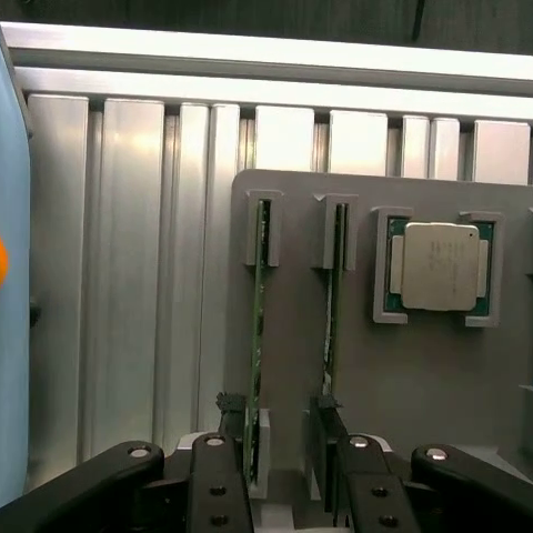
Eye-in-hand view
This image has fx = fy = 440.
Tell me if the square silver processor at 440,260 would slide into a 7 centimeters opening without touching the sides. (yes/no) yes
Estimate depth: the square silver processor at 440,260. 0.22 meters, roughly.
